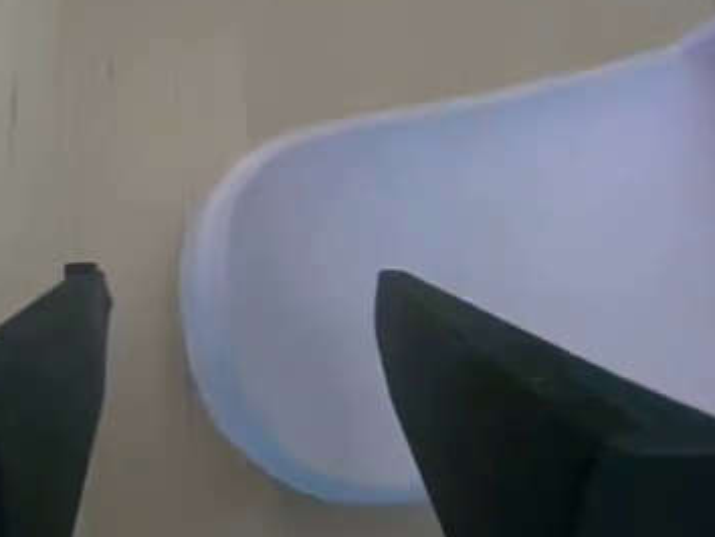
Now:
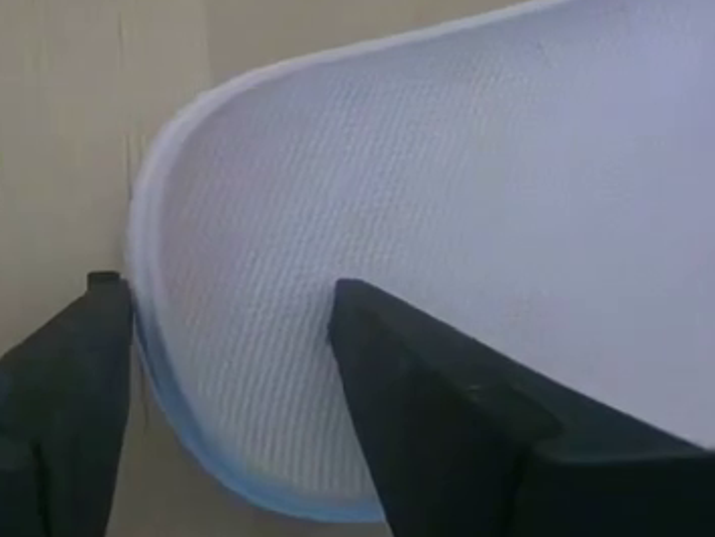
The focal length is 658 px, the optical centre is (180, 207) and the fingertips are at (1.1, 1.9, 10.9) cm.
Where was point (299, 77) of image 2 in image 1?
[333, 137]
